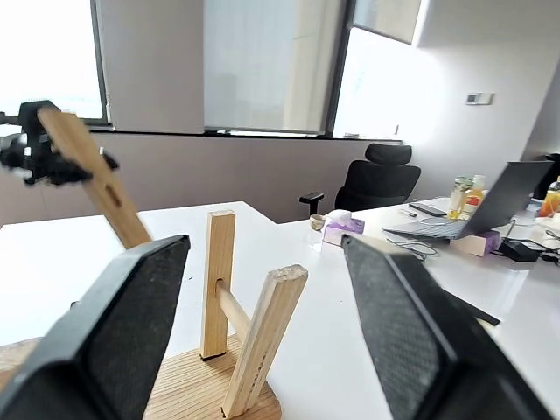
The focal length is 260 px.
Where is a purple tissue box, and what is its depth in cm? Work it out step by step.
Position in the image: (333, 231)
Endpoints: (324, 235), (363, 230)
Size in the image = sqrt((363 - 324)^2 + (235 - 230)^2) = 39 px
Actual size: about 11.6 cm
Distance from the camera = focal length * actual size / size in the image = 260 * 11.6 / 39 = 77.3 cm
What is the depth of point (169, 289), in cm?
8.7
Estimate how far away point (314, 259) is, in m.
0.715
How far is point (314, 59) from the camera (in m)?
1.804
